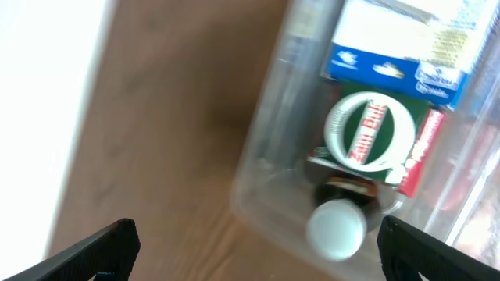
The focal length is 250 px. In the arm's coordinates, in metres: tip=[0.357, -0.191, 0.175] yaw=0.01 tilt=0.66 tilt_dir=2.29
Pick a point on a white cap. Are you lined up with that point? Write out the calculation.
White cap: at (336, 229)
Spot straight below the gripper: (332, 178)
Error right in the picture ≈ 0.020 m
Error up in the picture ≈ -0.017 m
Picture right, in the arm's axes = (cos(yaw), sin(yaw)) = (cos(0.01), sin(0.01)) = (1.000, 0.010)
Picture up, in the arm's axes = (-sin(yaw), cos(yaw)) = (-0.010, 1.000)
Move = error right × picture right + error up × picture up = 0.020 × (1.000, 0.010) + (-0.017) × (-0.010, 1.000) = (0.020, -0.017) m
Target = tip + move = (0.357, -0.191) + (0.020, -0.017) = (0.377, -0.208) m
Length of the move = √(0.020² + (-0.017)²) = 0.026 m
Lined up (within 0.02 m)? 0.026 ≥ 0.02, so no
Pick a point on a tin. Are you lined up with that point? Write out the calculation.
Tin: at (369, 129)
Spot straight below the gripper: (332, 178)
Error right in the picture ≈ 0.036 m
Error up in the picture ≈ 0.045 m
Picture right, in the arm's axes = (cos(yaw), sin(yaw)) = (cos(0.01), sin(0.01)) = (1.000, 0.010)
Picture up, in the arm's axes = (-sin(yaw), cos(yaw)) = (-0.010, 1.000)
Move = error right × picture right + error up × picture up = 0.036 × (1.000, 0.010) + 0.045 × (-0.010, 1.000) = (0.036, 0.045) m
Target = tip + move = (0.357, -0.191) + (0.036, 0.045) = (0.393, -0.146) m
Length of the move = √(0.036² + 0.045²) = 0.058 m
Lined up (within 0.02 m)? 0.058 ≥ 0.02, so no
